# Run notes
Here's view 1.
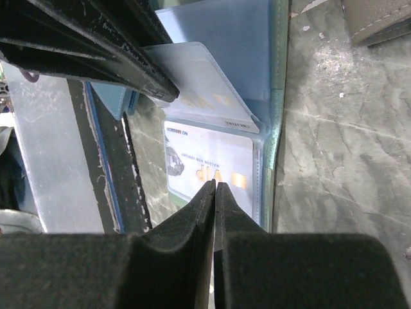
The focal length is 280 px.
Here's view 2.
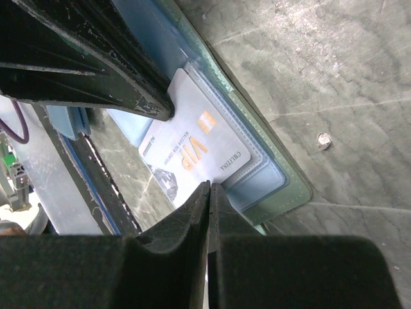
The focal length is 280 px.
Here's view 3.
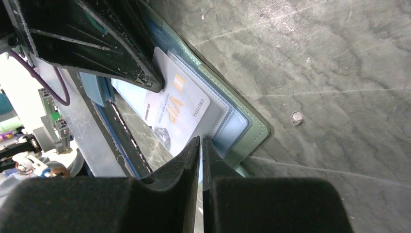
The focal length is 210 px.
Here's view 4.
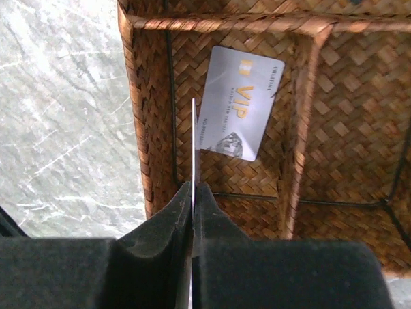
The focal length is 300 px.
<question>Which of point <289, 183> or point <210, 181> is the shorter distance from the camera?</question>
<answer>Point <289, 183>.</answer>
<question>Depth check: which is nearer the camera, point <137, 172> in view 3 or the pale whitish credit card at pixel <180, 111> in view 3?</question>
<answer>The pale whitish credit card at pixel <180, 111> in view 3.</answer>
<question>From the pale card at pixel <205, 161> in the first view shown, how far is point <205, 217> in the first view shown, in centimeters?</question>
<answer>9.2 cm.</answer>
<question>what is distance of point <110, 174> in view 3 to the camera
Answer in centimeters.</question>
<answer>47.8 cm.</answer>
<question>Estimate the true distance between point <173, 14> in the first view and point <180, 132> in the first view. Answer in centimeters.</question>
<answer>7.7 cm.</answer>
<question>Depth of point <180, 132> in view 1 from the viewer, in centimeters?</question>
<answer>19.8 cm.</answer>
